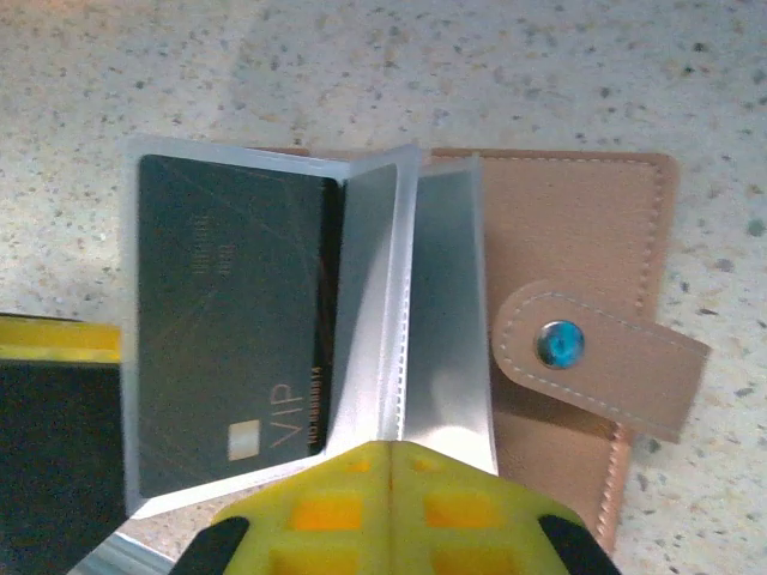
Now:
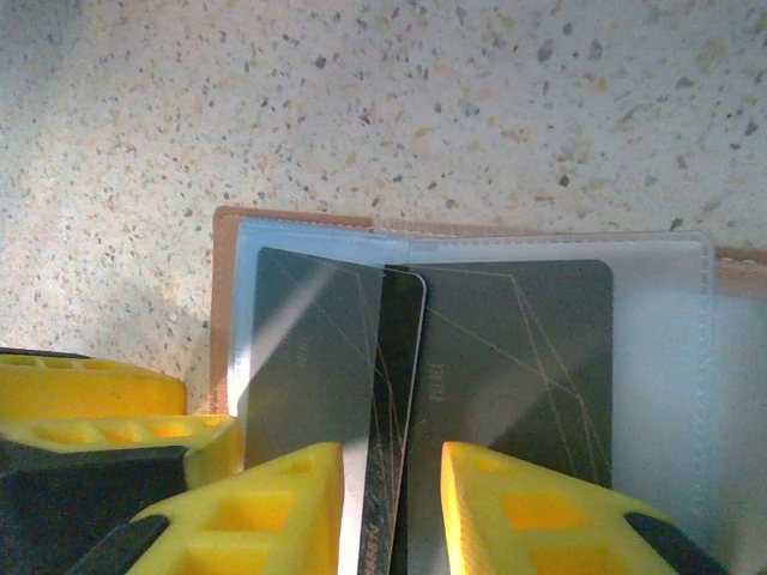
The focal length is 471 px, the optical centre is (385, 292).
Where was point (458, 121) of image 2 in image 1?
[233, 114]
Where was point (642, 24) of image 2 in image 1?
[320, 42]
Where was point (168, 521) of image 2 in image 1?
on the gripper
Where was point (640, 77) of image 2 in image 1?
[324, 73]
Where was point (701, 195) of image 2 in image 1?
[364, 137]
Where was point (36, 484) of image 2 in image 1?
out of view
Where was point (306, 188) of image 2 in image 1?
hidden
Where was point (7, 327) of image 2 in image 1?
out of view
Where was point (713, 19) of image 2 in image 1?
[351, 38]
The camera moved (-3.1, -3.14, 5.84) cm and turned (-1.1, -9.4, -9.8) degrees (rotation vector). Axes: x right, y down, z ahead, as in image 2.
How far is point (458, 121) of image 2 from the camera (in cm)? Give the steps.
In image 1: (233, 114)
Lens distortion: small
Corrected for the turn = (233, 114) rotated by (1.1, 9.4, 9.8) degrees = (345, 93)
Shift in x = 345 - 458 = -113 px
Pixels from centre = 345 - 385 = -40 px
Depth = (focal length × move right - pixels from centre × move ahead) / shift = (471 × (-3.1) - (-40) × 5.84) / (-113) = (-1460.1 - (-233.6)) / (-113) = -1226.5 / (-113) = 10.9 cm
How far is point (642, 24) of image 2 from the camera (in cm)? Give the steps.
In image 1: (320, 42)
Lens distortion: small
Corrected for the turn = (320, 42) rotated by (1.1, 9.4, 9.8) degrees = (442, 30)
Shift in x = 442 - 642 = -200 px
Pixels from centre = 442 - 385 = 57 px
Depth = (focal length × move right - pixels from centre × move ahead) / shift = (471 × (-3.1) - 57 × 5.84) / (-200) = (-1460.1 - 332.88) / (-200) = -1792.98 / (-200) = 9.0 cm
